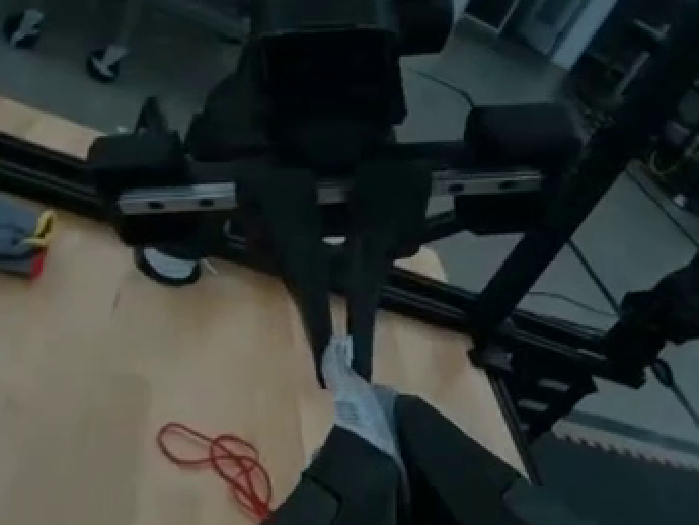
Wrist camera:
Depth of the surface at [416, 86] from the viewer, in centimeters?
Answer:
458.0 centimeters
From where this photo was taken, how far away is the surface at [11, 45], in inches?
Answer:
99.8 inches
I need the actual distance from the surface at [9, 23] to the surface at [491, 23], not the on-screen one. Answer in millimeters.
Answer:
4364 millimeters
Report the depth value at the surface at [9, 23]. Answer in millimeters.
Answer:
2598 millimeters
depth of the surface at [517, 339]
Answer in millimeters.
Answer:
817 millimeters
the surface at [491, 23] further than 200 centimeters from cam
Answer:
Yes
